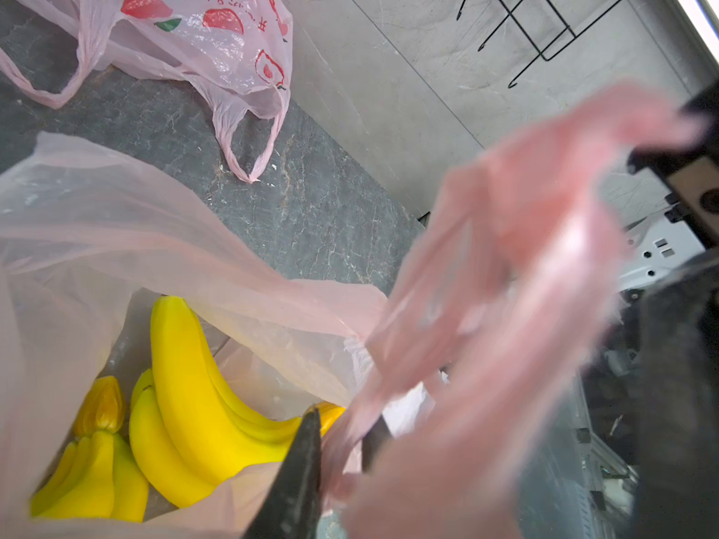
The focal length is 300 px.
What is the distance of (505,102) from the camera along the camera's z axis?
553 mm

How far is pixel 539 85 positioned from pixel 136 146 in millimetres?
619

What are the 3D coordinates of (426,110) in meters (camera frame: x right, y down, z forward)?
(0.132, -0.295, 0.599)

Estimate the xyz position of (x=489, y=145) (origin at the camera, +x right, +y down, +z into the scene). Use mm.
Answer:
(254, -231, 610)

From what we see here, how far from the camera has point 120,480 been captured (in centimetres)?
21.4

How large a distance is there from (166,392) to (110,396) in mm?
72

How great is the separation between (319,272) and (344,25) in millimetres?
434

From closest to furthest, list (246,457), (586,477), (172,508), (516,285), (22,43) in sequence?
(516,285), (246,457), (172,508), (22,43), (586,477)

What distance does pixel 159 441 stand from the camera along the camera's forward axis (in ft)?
0.703

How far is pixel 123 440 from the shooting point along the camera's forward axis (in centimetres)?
23.2

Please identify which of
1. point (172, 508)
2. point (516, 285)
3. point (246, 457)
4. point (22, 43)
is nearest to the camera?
point (516, 285)

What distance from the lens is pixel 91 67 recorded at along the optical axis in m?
0.320

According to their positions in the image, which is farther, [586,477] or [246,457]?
[586,477]

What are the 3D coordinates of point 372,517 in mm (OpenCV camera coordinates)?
(2, 46, 62)

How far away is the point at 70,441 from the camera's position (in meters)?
0.221

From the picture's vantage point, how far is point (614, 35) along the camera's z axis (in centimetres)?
45.9

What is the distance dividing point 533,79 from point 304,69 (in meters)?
0.425

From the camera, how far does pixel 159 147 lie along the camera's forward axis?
1.201 feet

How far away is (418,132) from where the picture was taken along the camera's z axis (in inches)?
24.82

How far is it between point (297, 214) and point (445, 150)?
0.357 metres

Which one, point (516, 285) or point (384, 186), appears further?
point (384, 186)

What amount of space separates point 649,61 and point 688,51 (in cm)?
4.1

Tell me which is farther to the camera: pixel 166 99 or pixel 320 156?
pixel 320 156
